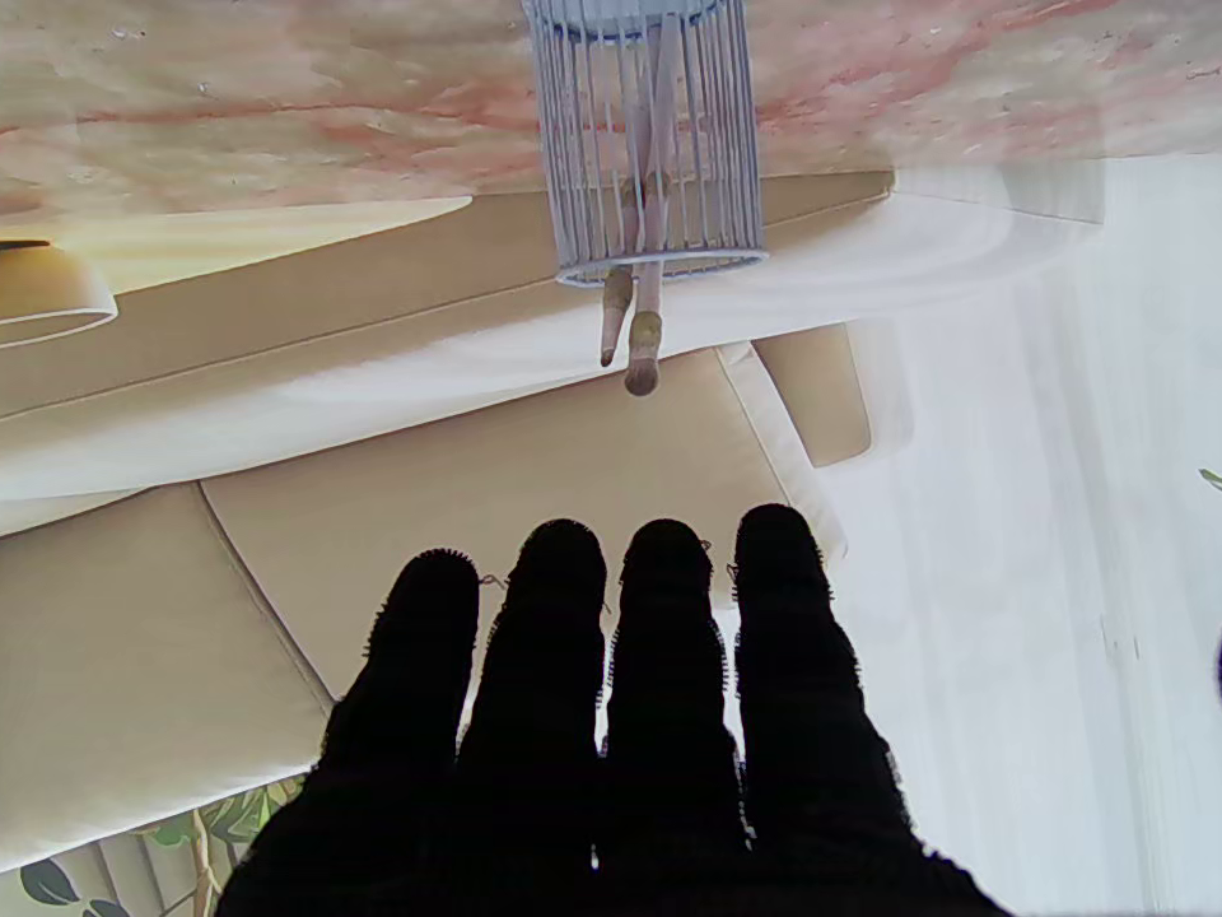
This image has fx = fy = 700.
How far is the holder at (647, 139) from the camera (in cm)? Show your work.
True size ≈ 8.0 cm
Edges: (542, 146), (755, 124)
Size in pixels = √((755 − 542)² + (146 − 124)²) = 214 px
Distance from the camera = focal length × true size / size in pixels = 700 × 8.0 / 214 = 26.2 cm
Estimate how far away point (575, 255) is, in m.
0.246
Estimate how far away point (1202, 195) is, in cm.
77.9
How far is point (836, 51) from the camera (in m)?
0.337
